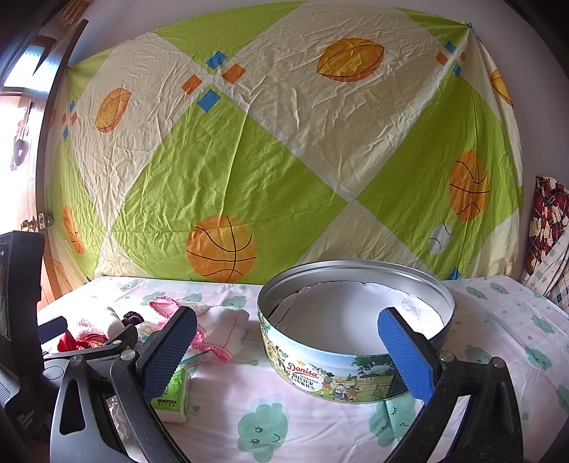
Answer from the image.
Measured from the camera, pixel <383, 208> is 392 mm away.
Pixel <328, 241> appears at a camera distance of 416 mm.
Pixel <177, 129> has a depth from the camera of 345 mm.
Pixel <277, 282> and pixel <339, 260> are 131 mm apart.
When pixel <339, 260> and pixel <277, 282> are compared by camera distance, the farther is pixel <339, 260>.
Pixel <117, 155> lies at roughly 362 mm from the camera.
